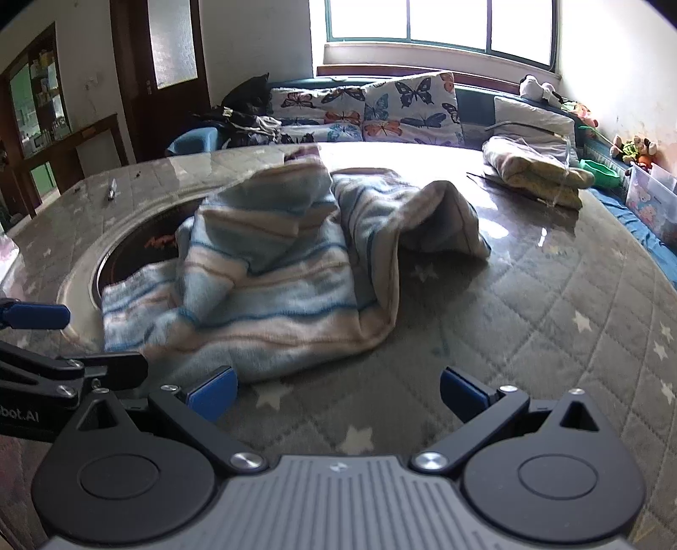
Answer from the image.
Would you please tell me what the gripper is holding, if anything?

It doesn't appear to be holding anything.

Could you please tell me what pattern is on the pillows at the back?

Butterflies on a white background

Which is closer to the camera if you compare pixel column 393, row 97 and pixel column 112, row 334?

pixel column 112, row 334

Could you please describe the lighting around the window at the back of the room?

The window is very bright and overexposed, with daylight coming in through it.

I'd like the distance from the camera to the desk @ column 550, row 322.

approx. 8.1 in

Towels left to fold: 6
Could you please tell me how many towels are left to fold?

There are 6 towels left to fold.

